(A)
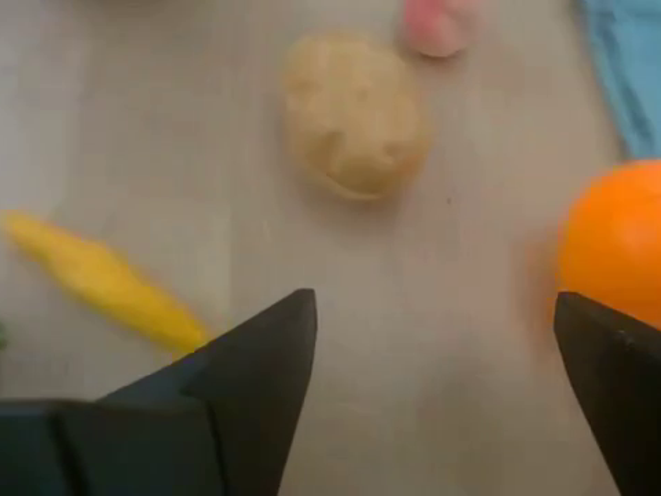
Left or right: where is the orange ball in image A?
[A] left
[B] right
[B]
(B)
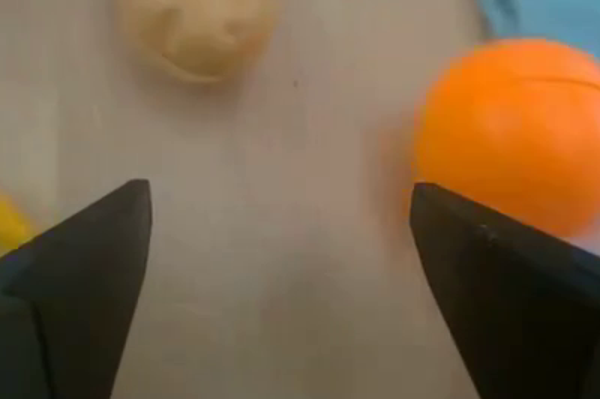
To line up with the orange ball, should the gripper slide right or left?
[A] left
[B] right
[B]
